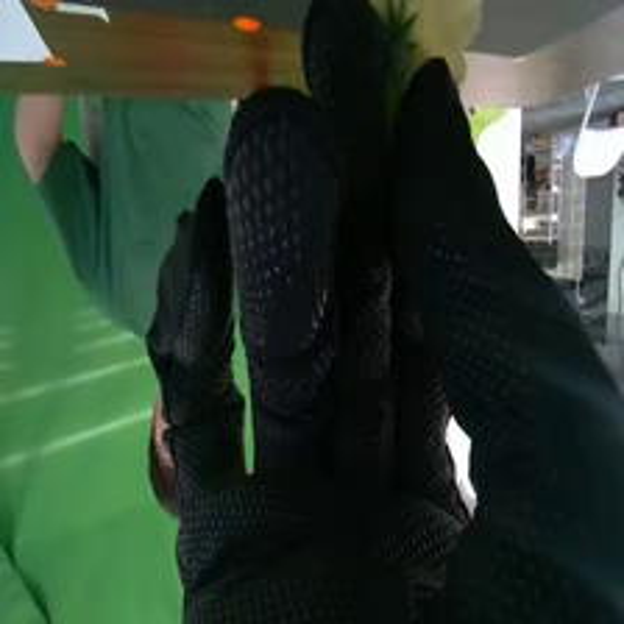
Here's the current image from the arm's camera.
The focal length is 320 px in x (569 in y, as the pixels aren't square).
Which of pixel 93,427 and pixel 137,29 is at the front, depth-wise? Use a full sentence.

In this photo, of pixel 93,427 and pixel 137,29, the one closer to the camera is pixel 137,29.

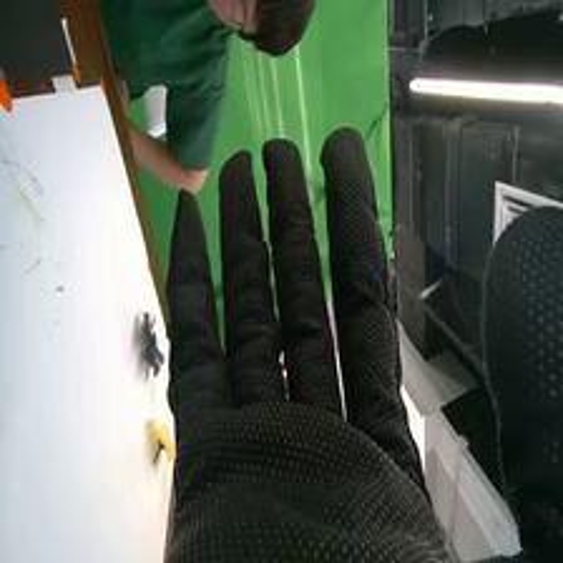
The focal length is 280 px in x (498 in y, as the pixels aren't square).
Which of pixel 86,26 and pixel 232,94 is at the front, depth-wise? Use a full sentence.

In this photo, of pixel 86,26 and pixel 232,94, the one closer to the camera is pixel 86,26.

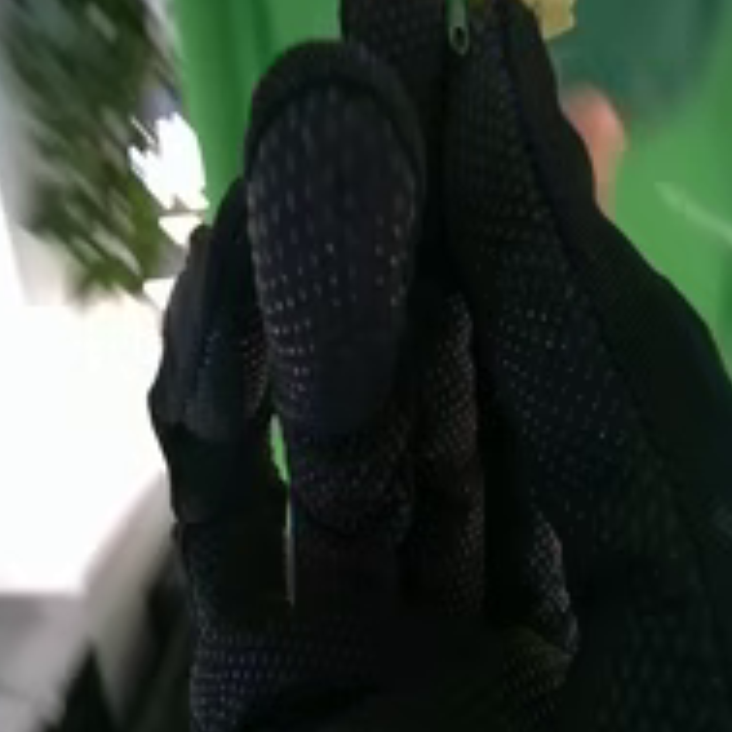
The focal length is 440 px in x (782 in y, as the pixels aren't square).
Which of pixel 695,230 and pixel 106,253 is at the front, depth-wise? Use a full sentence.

In this photo, of pixel 695,230 and pixel 106,253, the one closer to the camera is pixel 695,230.

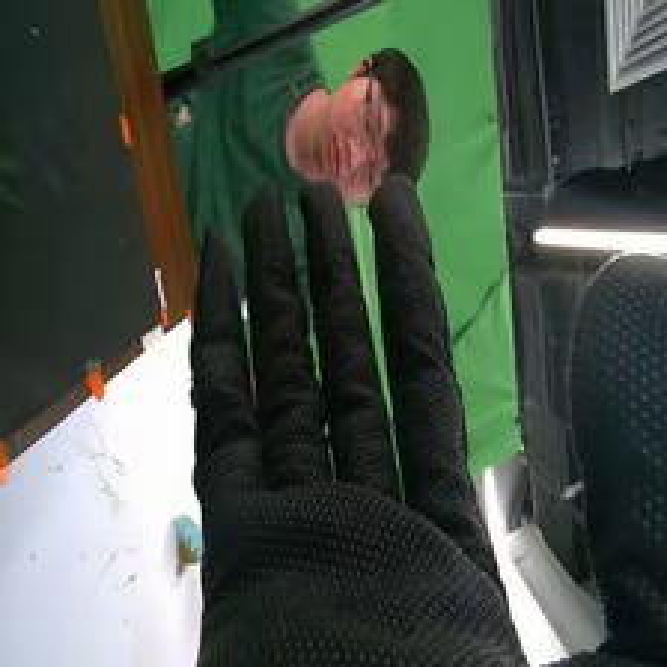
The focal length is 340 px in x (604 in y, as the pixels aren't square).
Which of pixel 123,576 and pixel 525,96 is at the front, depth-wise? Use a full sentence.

In this photo, of pixel 123,576 and pixel 525,96, the one closer to the camera is pixel 123,576.

